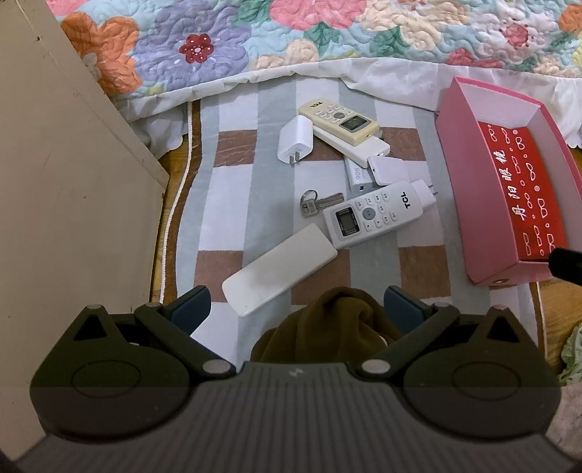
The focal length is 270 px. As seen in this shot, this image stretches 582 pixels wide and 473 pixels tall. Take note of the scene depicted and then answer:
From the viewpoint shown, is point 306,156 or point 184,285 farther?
point 306,156

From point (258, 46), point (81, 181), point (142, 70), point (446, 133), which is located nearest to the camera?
point (81, 181)

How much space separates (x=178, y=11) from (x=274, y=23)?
5.65 inches

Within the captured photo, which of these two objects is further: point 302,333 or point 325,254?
point 325,254

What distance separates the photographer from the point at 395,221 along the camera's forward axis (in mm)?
325

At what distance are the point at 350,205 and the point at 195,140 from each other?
0.958 ft

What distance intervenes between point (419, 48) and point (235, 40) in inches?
11.16

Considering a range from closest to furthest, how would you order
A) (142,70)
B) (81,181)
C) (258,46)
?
(81,181) → (142,70) → (258,46)

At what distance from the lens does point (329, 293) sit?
25.7 centimetres

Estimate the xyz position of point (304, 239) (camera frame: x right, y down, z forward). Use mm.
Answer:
(13, 18, 345)

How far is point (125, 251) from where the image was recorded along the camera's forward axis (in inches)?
12.05

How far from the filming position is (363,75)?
39.5cm

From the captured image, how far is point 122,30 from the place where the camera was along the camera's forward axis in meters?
0.233

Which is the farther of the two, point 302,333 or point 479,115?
point 479,115

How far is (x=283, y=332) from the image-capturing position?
24.5 centimetres

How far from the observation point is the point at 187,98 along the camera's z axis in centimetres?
36.6

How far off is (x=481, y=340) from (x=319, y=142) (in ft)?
1.310

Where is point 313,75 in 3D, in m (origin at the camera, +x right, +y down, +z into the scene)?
(0.033, -0.247, 0.402)

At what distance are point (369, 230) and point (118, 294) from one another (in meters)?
0.328

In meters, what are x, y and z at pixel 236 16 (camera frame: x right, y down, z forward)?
(-0.084, -0.301, 0.303)

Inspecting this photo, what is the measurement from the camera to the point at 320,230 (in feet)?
1.192

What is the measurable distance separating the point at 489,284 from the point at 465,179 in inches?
5.94

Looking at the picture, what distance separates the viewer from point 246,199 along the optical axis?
0.395 meters
